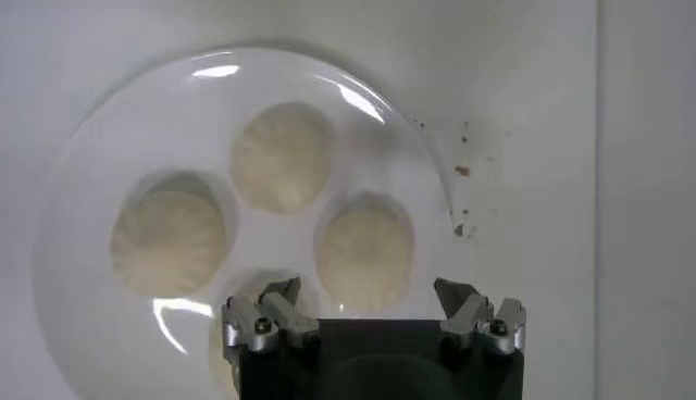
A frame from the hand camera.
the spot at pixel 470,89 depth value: 342mm
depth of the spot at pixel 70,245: 255mm
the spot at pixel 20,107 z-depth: 269mm
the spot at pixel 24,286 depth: 264mm
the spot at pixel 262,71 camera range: 282mm
